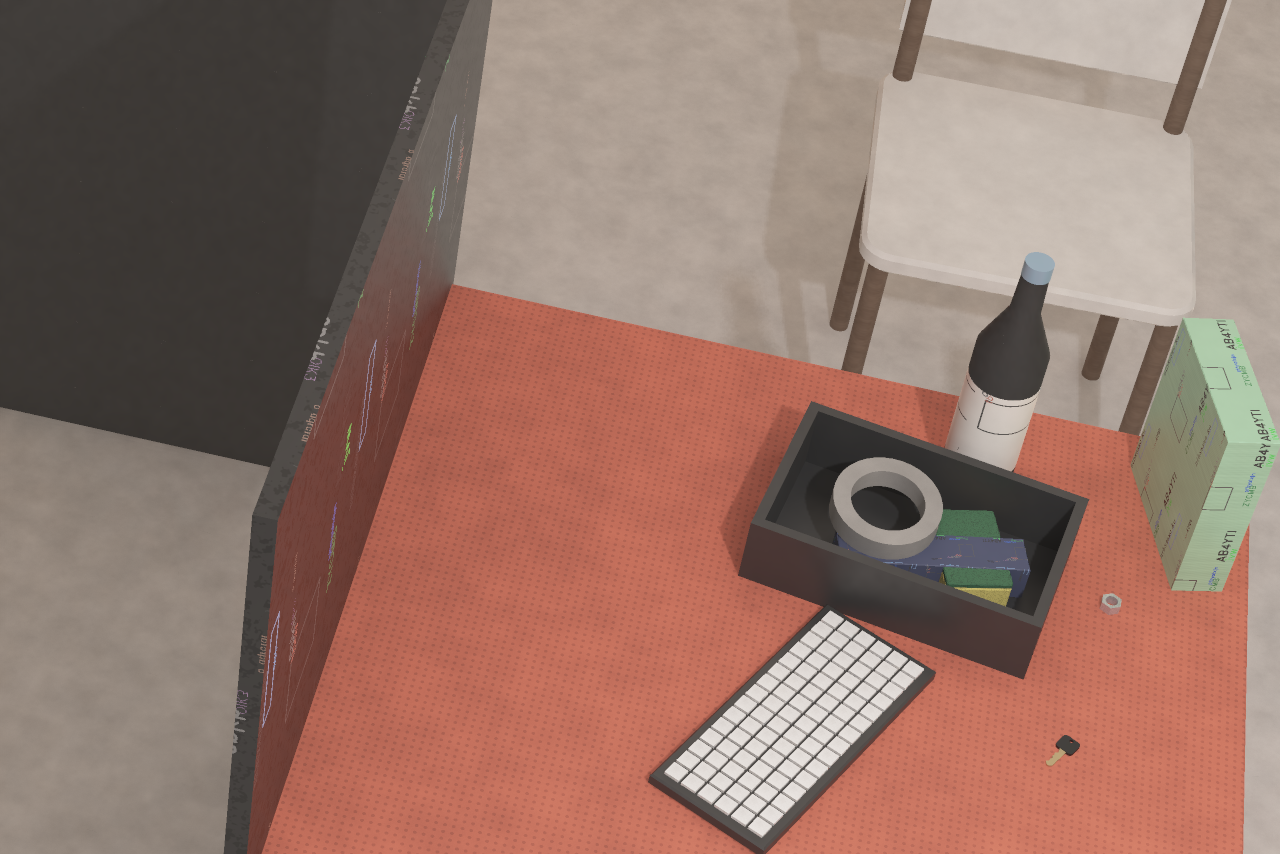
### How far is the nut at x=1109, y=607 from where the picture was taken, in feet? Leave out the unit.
10.0

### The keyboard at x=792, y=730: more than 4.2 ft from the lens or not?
Yep

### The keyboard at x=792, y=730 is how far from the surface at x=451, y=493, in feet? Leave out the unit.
1.4

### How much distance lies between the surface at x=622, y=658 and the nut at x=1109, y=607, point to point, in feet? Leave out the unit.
1.7

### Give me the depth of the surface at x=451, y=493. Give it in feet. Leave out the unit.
10.0

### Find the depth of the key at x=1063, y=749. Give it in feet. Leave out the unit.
9.5

